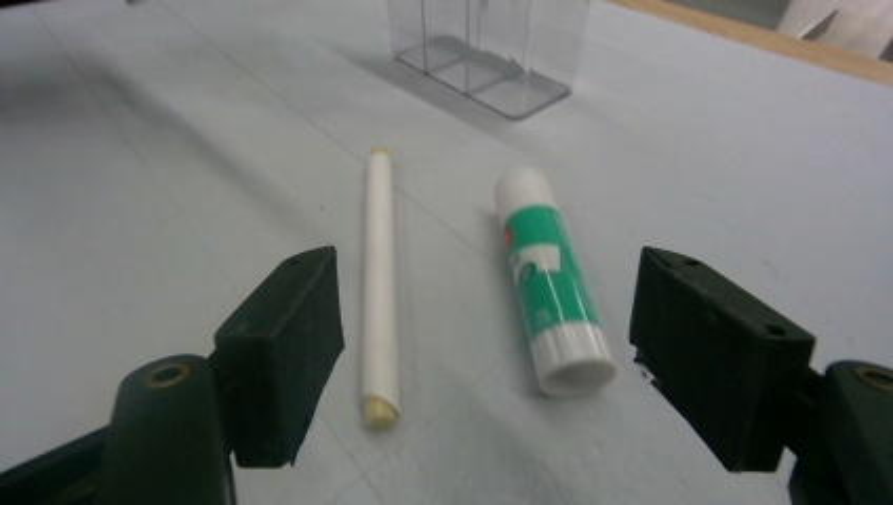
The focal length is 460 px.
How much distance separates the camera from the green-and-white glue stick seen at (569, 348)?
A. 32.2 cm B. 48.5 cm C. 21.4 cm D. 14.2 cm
D.
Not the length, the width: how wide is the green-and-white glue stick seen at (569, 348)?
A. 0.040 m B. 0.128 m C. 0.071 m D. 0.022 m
D.
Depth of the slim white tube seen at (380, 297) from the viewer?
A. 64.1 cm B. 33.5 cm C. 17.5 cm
C.
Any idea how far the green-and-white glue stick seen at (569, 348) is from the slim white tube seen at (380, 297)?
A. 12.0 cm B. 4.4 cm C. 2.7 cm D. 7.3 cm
D.
